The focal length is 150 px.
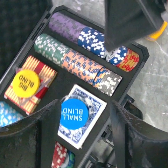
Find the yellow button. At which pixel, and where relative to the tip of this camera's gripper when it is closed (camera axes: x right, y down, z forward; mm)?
(25,83), offset (-101, -20, 115)

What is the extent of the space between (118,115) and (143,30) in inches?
3.45

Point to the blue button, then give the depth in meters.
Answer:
(74, 111), 0.243 meters

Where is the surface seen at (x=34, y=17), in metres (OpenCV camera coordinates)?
(-0.099, -0.135, 0.311)

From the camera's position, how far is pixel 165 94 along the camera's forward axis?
29.0 cm

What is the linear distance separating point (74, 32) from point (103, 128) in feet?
0.579

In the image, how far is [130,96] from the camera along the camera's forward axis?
302 mm

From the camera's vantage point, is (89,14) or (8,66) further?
(89,14)

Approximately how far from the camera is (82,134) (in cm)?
25.1

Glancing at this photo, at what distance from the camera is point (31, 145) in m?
0.080

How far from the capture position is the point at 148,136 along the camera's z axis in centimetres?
6.2

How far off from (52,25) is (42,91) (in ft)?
0.415

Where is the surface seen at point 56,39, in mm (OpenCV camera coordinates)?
(-53, -85, 295)

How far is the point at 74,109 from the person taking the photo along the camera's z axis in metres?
0.243

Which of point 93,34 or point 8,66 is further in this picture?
point 8,66

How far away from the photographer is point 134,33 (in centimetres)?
15.0

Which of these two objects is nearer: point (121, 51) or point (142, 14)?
point (142, 14)

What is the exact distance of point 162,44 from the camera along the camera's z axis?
306 mm

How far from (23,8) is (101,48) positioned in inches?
6.95
